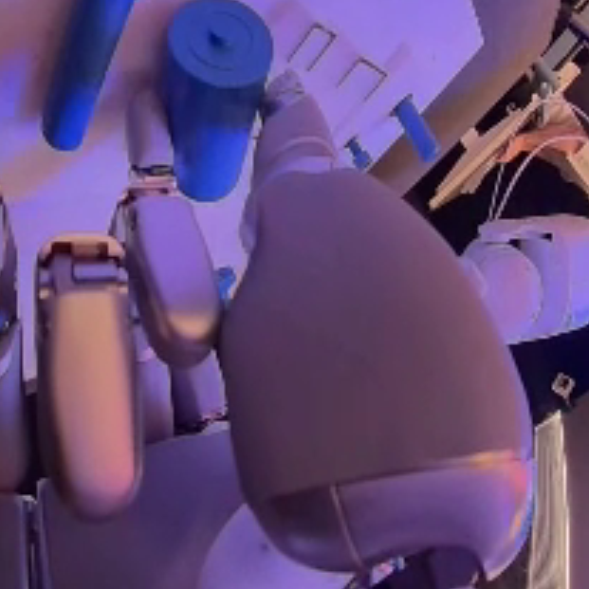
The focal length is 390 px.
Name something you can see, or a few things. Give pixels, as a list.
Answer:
- blue cylinder (217, 89)

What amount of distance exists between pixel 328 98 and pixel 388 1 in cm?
5.3

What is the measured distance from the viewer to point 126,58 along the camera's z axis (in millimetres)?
101

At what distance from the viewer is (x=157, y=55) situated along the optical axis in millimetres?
108

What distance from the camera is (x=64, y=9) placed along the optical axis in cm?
7.4

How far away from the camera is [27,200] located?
0.12 m

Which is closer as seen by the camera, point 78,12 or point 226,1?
point 78,12

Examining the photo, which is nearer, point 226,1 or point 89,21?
point 89,21

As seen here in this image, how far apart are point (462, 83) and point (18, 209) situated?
17.03 inches

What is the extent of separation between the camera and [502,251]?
0.39 meters

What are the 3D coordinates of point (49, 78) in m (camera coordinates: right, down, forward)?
(-0.071, -0.049, 0.088)

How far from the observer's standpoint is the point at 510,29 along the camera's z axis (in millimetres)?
349

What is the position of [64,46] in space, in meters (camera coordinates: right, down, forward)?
(-0.058, -0.049, 0.076)

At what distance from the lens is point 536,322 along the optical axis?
401 millimetres

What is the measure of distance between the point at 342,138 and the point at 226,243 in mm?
109

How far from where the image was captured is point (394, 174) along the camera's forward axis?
0.53 m

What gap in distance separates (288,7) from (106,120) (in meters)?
0.08
